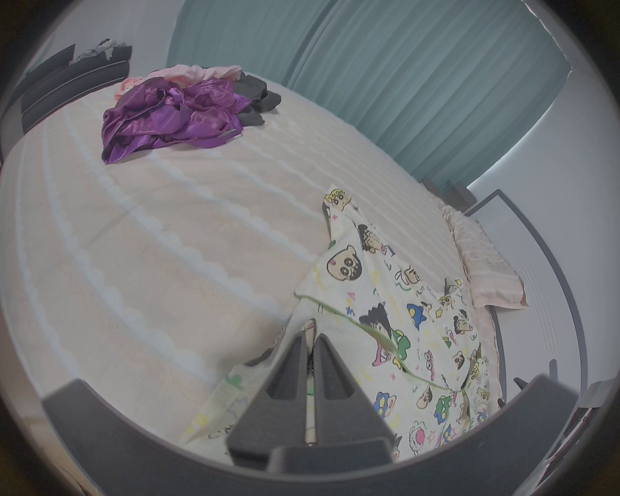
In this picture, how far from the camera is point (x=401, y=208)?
I'd estimate 47.3 centimeters.
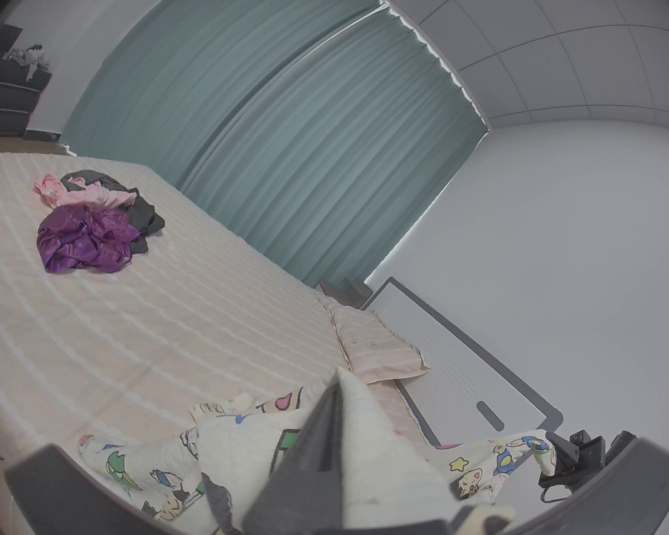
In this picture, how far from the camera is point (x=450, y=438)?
I'd estimate 63.9 centimeters.
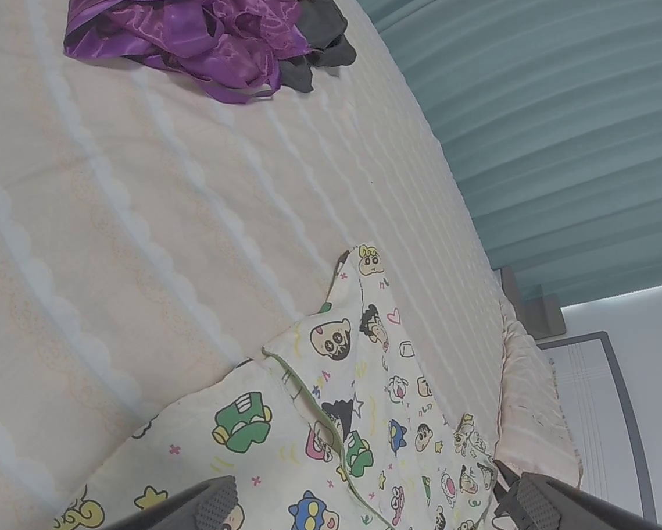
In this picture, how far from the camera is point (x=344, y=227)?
I'd estimate 40.9 centimeters.
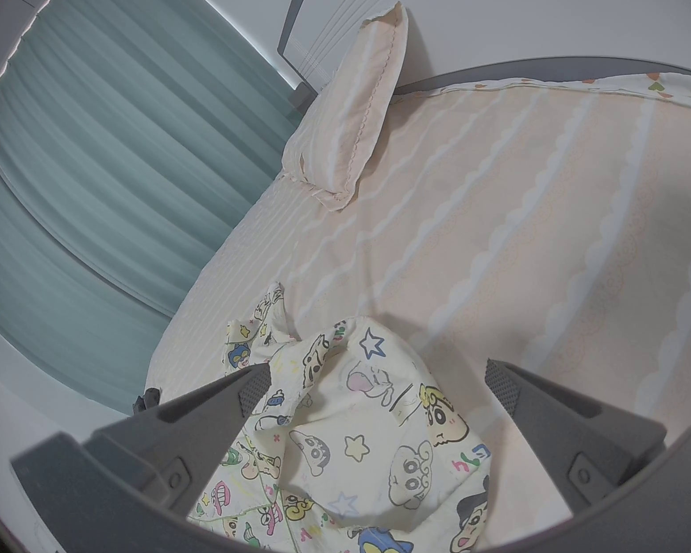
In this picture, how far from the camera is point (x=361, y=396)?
I'd estimate 17.9 centimeters.
